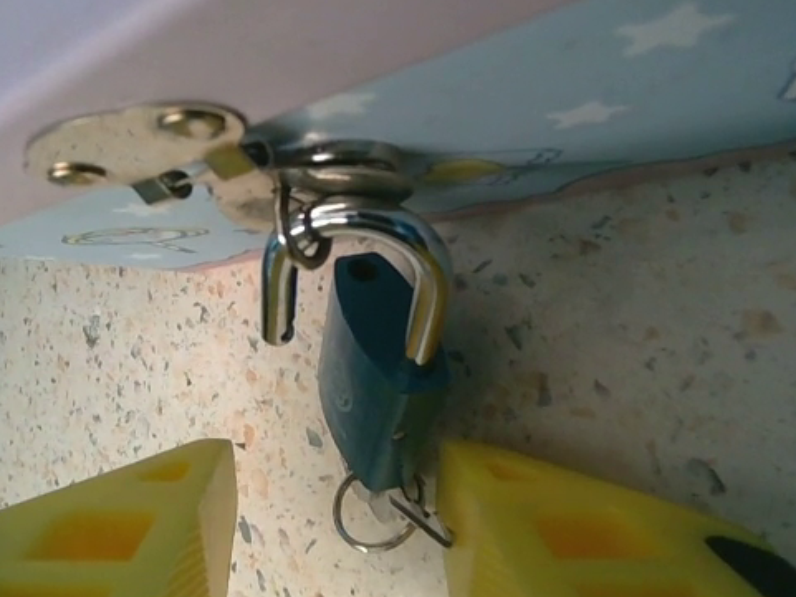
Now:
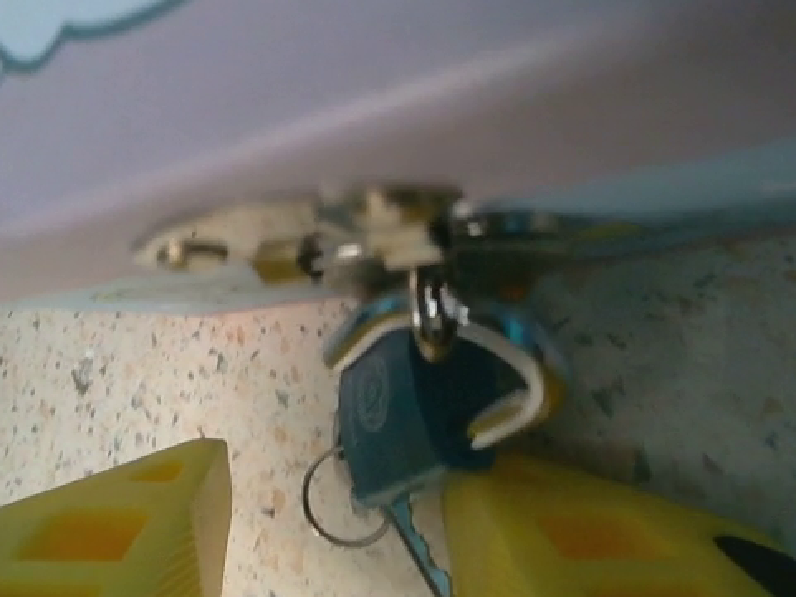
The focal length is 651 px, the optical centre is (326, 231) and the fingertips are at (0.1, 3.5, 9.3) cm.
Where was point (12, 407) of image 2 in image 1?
[35, 362]
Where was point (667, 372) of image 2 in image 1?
[568, 307]
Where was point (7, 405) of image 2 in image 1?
[31, 360]
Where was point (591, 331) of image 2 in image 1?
[506, 272]
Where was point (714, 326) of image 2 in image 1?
[607, 263]
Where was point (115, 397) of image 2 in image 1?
[117, 348]
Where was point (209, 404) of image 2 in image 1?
[194, 351]
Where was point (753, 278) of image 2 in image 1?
[641, 218]
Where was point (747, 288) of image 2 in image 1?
[635, 227]
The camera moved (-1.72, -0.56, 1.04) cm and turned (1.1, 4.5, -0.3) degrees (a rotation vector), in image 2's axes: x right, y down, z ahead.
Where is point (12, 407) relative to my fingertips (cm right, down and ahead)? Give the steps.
Match in image 1: (35, 362)
Lens distortion: small
With the camera's turn undone = (35, 362) rotated by (-1.1, -4.5, 0.3) degrees = (-31, 379)
Parallax in x = -31 - 12 = -43 px
Pixels from centre = -31 - 326 = -357 px
Depth = (focal length · move right - pixels from centre · move ahead) / parallax = (651 · (-1.72) - (-357) · 1.04) / (-43) = (-1119.72 - (-371.28)) / (-43) = -748.44 / (-43) = 17.4 cm
Right of the camera = (x - centre x) · depth / focal length = (12 - 326) · 17.4 / 651 = -8.4 cm
Down from the camera = (y - centre y) · depth / focal length = (407 - 231) · 17.4 / 651 = 4.7 cm
Offset = (right, down, depth) - fingertips = (-8.4, 4.7, 17.4) - (0.1, 3.5, 9.3) = (-8.5, 1.2, 8.1) cm
Between the fingers? no
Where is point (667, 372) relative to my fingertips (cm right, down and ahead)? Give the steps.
Match in image 1: (568, 307)
Lens distortion: small
With the camera's turn undone = (568, 307) rotated by (-1.1, -4.5, 0.3) degrees = (511, 319)
Parallax in x = 511 - 667 = -156 px
Pixels from centre = 511 - 326 = 185 px
Depth = (focal length · move right - pixels from centre · move ahead) / parallax = (651 · (-1.72) - 185 · 1.04) / (-156) = (-1119.72 - 192.4) / (-156) = -1312.12 / (-156) = 8.4 cm
Right of the camera = (x - centre x) · depth / focal length = (667 - 326) · 8.4 / 651 = 4.4 cm
Down from the camera = (y - centre y) · depth / focal length = (372 - 231) · 8.4 / 651 = 1.8 cm
Offset = (right, down, depth) - fingertips = (4.4, 1.8, 8.4) - (0.1, 3.5, 9.3) = (4.3, -1.7, -0.9) cm
Between the fingers? maybe
